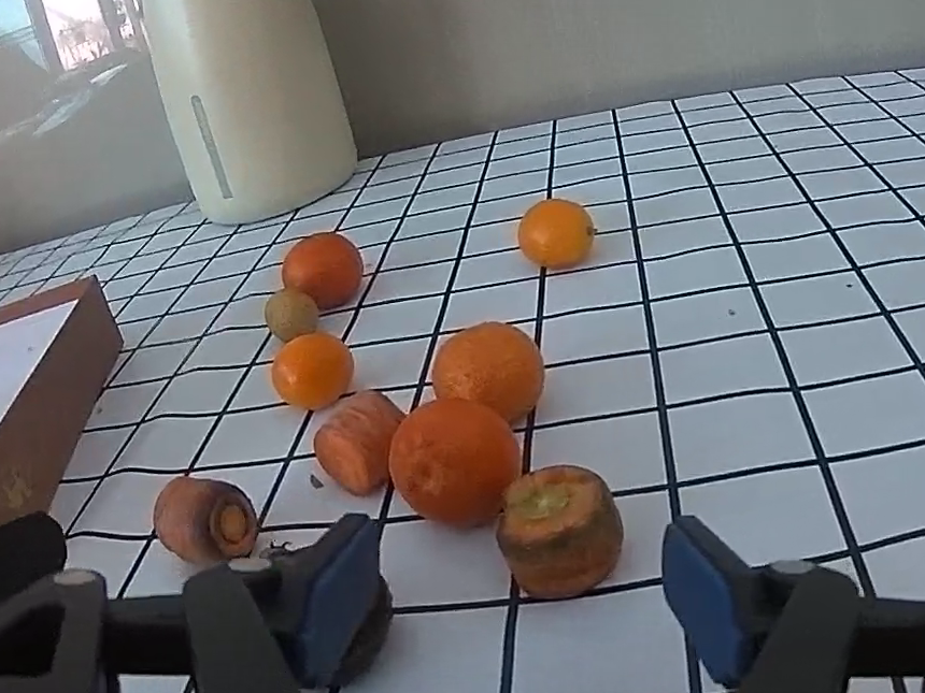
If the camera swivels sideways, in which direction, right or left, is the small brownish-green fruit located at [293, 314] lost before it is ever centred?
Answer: right
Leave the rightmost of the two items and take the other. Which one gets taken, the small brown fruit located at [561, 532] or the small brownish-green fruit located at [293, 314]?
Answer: the small brownish-green fruit
